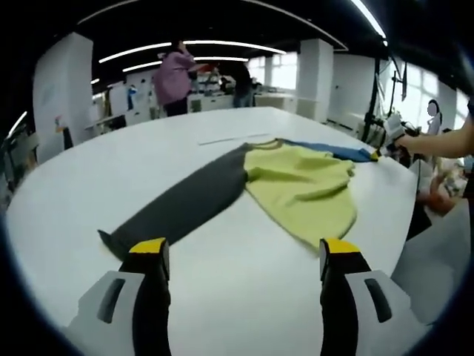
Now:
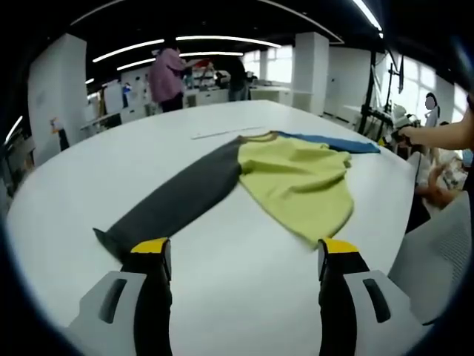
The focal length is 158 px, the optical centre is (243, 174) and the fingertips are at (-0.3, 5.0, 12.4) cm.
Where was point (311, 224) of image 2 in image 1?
[315, 232]
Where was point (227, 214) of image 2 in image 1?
[233, 220]
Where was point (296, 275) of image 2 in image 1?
[299, 280]
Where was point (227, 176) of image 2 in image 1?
[233, 182]
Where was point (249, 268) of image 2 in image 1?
[254, 272]
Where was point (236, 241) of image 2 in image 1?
[242, 246]
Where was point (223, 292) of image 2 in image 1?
[228, 295]
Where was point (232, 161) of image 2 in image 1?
[239, 168]
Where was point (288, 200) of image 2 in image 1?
[293, 208]
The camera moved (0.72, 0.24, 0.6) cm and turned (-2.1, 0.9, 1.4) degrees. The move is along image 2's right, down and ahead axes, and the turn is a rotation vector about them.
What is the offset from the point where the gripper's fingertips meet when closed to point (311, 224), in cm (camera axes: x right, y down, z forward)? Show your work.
Match in image 1: (315, 232)
Lens distortion: too large to triangulate
Depth by eye ≈ 20.9 cm
Right of the camera ≈ 10.0 cm
Down from the camera ≈ 7.4 cm
Offset = (right, down, depth) − fingertips = (10.0, 7.4, 20.9) − (-0.3, 5.0, 12.4) = (10.3, 2.4, 8.5) cm
Between the fingers? no
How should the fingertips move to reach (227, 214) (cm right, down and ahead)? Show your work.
Match in image 1: (233, 220)
Lens distortion: small
Corrected for the turn = (233, 220) rotated by (2.1, -0.9, -1.4) degrees = (232, 214)
Shift in x = 232 − 227 = 5 px, too small to triangulate
Depth by eye ≈ 23.0 cm
Right of the camera ≈ -2.5 cm
Down from the camera ≈ 6.0 cm
Offset = (right, down, depth) − fingertips = (-2.5, 6.0, 23.0) − (-0.3, 5.0, 12.4) = (-2.2, 1.0, 10.6) cm
Between the fingers? no
